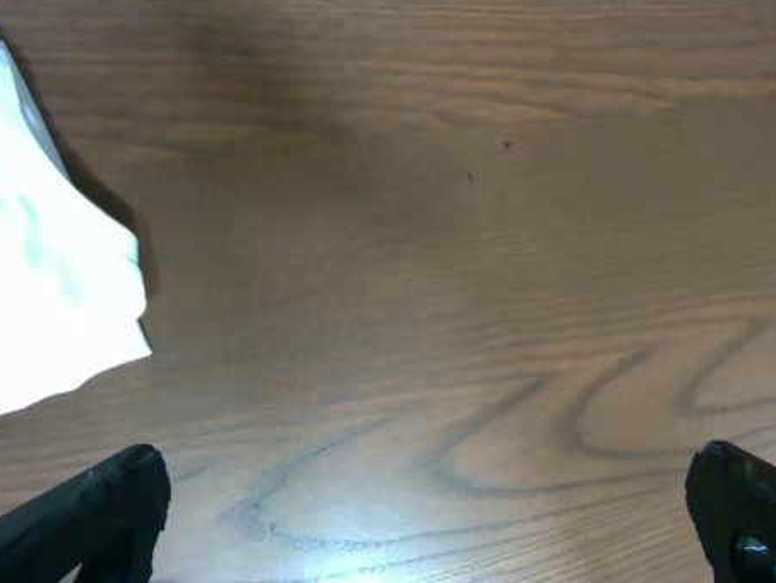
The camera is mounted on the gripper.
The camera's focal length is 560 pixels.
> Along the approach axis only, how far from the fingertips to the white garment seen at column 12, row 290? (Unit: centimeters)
15.5 cm along the approach axis.
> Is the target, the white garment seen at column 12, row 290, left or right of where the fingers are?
My answer: left.
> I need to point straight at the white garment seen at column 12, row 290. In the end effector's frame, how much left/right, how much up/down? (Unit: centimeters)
The gripper should go 19.3 cm left and 4.7 cm down.
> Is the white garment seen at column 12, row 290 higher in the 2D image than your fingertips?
Yes.
